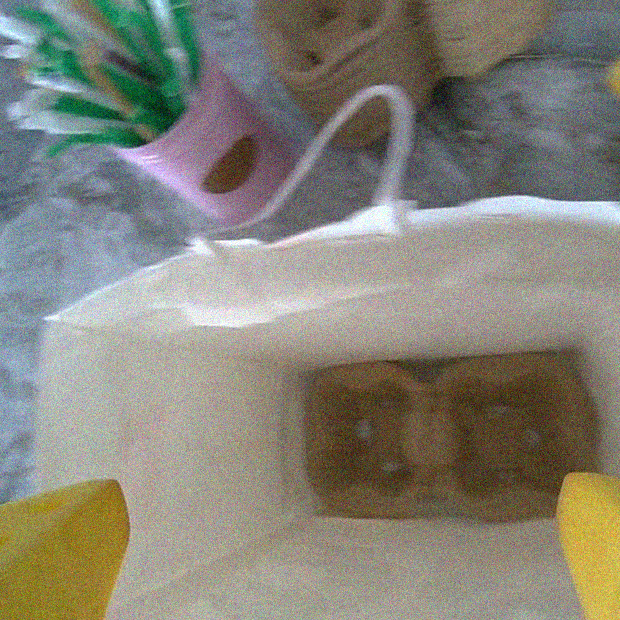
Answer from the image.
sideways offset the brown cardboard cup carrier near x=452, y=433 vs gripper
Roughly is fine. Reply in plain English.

Maybe 0.08 metres to the right.

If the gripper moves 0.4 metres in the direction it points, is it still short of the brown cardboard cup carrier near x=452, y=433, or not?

no

